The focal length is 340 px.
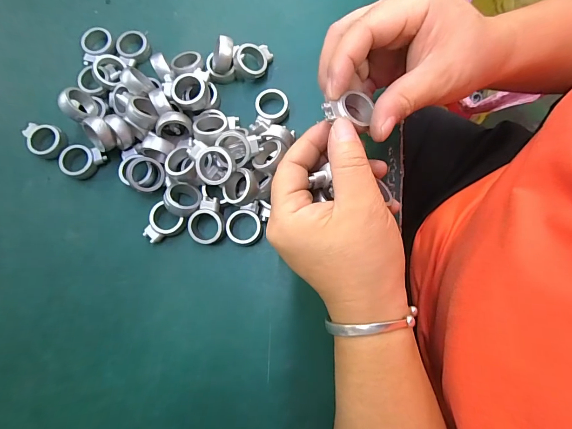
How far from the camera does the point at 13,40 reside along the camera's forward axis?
11.55 inches

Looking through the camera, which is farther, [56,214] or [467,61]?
[56,214]

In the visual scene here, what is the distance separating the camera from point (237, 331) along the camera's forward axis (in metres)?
0.241

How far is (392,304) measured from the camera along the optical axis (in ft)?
0.573

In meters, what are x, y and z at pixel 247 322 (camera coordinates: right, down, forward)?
(-0.027, 0.077, 0.242)

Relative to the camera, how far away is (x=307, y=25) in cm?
29.3

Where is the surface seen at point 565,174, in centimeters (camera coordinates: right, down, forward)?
(15.2, -2.2, 18.5)

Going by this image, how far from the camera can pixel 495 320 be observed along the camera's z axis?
164 millimetres

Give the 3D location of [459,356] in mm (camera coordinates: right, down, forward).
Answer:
(91, 74, 176)

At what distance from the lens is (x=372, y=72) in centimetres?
22.8

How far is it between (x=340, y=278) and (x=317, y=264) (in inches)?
0.55

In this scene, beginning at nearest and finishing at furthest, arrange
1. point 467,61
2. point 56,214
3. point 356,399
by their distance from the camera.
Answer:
point 356,399
point 467,61
point 56,214

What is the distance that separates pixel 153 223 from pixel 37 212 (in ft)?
0.319

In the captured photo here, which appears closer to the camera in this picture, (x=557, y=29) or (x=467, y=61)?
(x=467, y=61)

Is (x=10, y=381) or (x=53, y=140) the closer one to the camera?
(x=10, y=381)

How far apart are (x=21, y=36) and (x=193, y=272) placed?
25.9 cm

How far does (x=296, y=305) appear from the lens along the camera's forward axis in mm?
244

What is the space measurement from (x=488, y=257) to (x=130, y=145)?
257mm

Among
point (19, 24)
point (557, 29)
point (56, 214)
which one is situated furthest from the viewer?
point (19, 24)

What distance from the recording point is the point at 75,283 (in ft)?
0.820

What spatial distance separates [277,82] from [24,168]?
21.4 centimetres

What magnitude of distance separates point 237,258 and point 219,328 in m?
0.051

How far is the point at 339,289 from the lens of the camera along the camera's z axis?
174 millimetres
